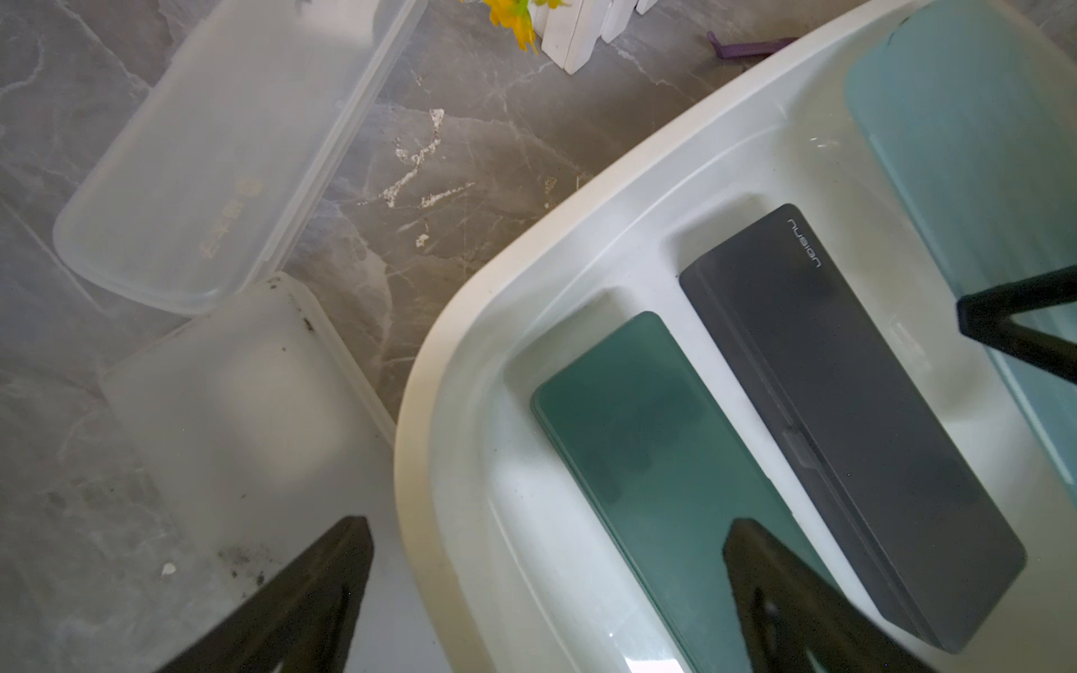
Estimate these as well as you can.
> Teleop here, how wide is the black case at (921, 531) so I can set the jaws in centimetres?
7.4 cm.
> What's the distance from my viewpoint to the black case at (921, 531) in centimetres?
17.6 cm.
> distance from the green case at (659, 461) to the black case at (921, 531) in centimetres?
13.3 cm.
